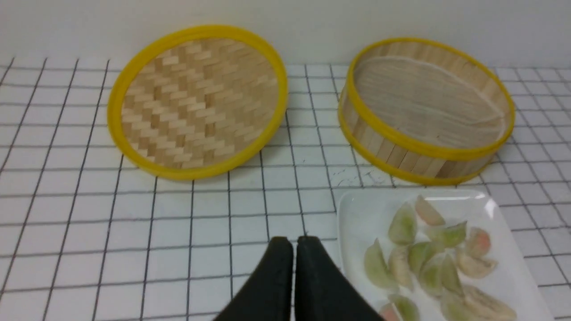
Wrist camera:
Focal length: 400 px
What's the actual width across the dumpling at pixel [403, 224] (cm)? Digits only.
3.3
